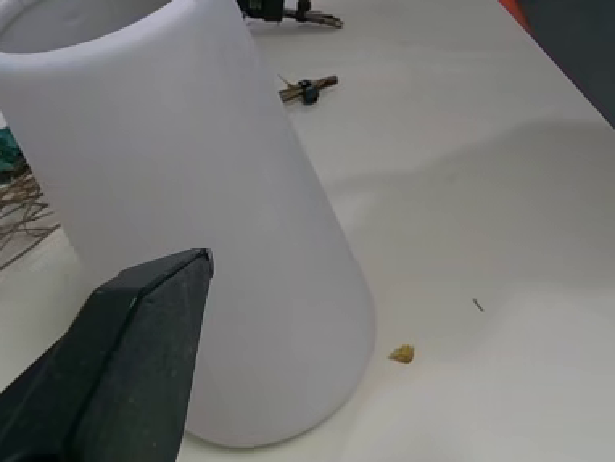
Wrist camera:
- Which one's further back, the spot at [559, 367] or the spot at [8, 18]?
- The spot at [559, 367]
- Which one's further back, the spot at [580, 453] or the spot at [515, 47]?
- The spot at [515, 47]
- Which one's further back, the spot at [258, 321] or the spot at [136, 66]?
- The spot at [258, 321]
- For this image, determine the depth of the spot at [358, 131].
- Approximately 31.5 centimeters
- Find the real distance, not the image one, between the spot at [580, 453] and the spot at [358, 131].
- Approximately 18.5 centimeters
